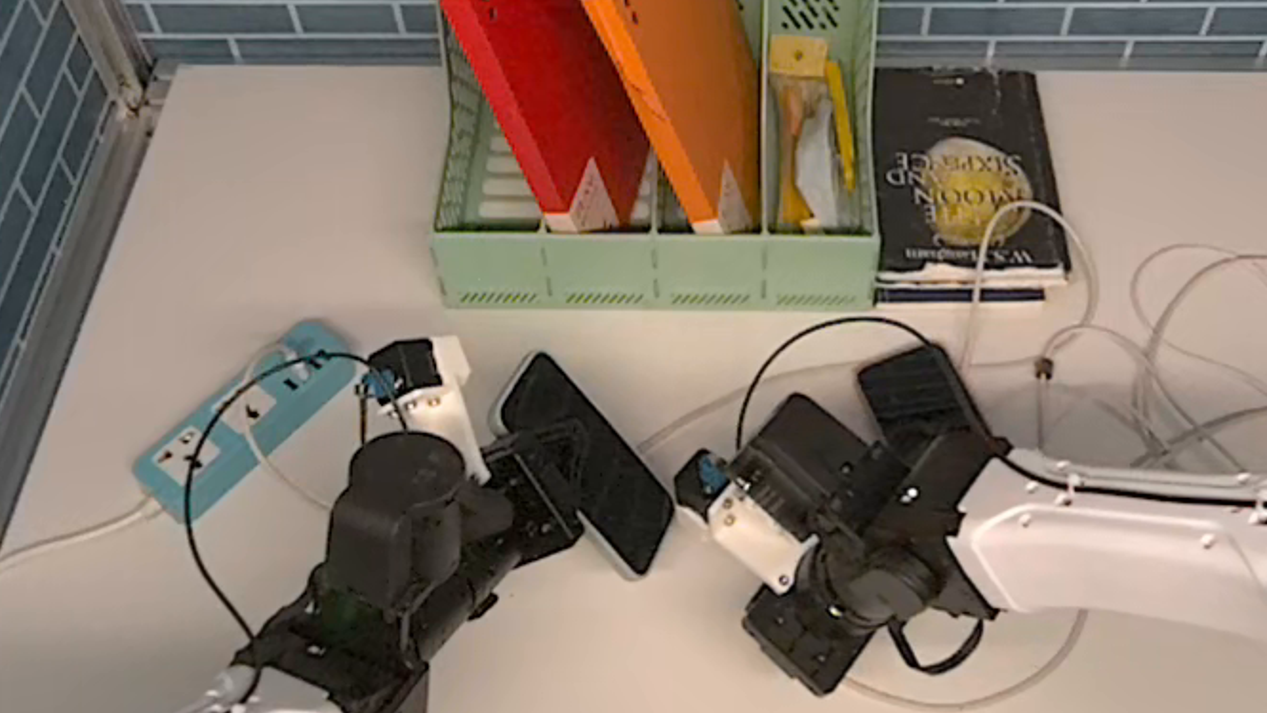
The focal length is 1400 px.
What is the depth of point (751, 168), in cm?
105.6
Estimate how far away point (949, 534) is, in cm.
64.3
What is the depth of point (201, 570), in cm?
71.2
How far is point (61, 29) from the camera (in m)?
1.18
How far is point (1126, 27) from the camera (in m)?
1.24
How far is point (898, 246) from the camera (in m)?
1.08
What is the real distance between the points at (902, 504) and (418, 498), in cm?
23.4
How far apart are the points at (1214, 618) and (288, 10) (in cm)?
95.0
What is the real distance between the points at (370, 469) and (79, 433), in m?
0.43
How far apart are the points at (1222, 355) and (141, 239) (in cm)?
85.2
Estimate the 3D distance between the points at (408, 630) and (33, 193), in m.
0.64
